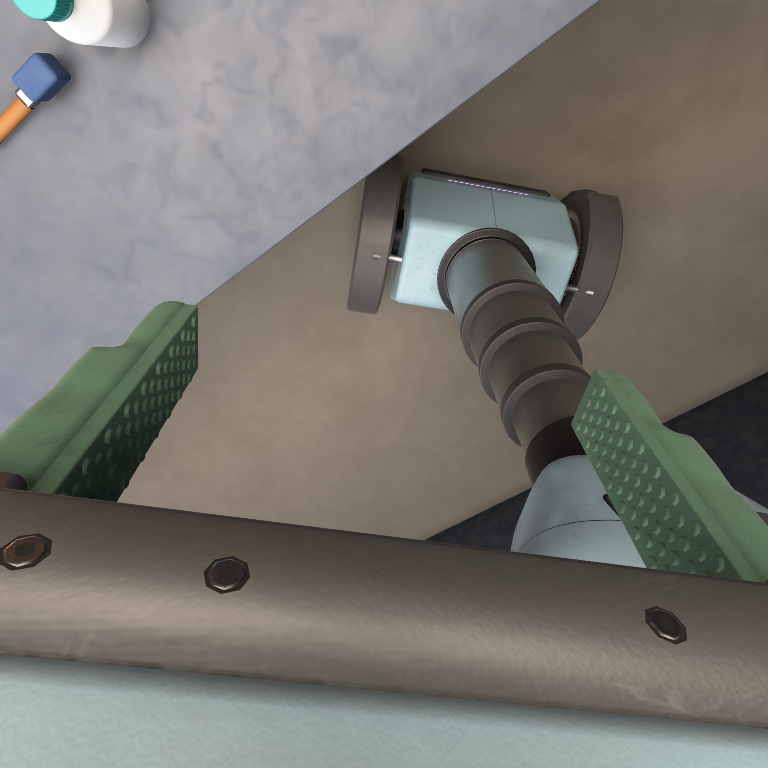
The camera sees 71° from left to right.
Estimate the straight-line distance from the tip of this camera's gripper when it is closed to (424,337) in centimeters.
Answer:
141.0

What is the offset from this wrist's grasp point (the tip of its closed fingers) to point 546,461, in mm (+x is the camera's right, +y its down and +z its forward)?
(158, 81, 377)

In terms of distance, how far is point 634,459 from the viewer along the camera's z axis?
125 millimetres

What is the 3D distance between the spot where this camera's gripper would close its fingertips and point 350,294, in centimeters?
100.6

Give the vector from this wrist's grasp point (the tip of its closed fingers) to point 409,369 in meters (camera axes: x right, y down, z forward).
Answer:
(0.073, -0.039, 1.454)

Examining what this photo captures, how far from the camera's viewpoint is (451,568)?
6.4 centimetres

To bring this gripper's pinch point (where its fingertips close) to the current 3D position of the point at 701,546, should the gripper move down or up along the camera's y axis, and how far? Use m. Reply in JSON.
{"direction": "down", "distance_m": 0.035}

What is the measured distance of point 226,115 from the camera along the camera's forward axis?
0.496 metres

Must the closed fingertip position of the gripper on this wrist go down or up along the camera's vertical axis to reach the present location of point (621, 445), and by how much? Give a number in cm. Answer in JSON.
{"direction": "down", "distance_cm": 2.0}

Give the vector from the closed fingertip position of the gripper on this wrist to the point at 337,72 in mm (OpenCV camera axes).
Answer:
(-45, -275, 326)

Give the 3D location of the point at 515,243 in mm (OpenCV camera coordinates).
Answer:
(255, -272, 1033)

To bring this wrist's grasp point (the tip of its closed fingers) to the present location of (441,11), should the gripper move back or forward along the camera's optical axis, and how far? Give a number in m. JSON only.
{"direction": "forward", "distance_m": 0.303}

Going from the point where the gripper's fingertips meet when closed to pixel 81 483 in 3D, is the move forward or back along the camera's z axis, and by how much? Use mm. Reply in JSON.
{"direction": "back", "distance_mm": 64}

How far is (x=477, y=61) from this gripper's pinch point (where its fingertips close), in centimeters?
43.5

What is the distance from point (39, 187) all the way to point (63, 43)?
0.135 meters

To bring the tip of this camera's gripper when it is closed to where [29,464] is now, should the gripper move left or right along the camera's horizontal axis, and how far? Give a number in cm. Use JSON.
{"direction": "left", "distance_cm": 5.8}

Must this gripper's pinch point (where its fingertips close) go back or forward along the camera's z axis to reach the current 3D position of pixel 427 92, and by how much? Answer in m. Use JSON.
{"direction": "forward", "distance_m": 0.334}

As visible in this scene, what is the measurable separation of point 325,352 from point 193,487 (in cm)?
71.3

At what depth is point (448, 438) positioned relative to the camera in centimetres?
173.8

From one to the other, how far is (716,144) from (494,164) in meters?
0.534
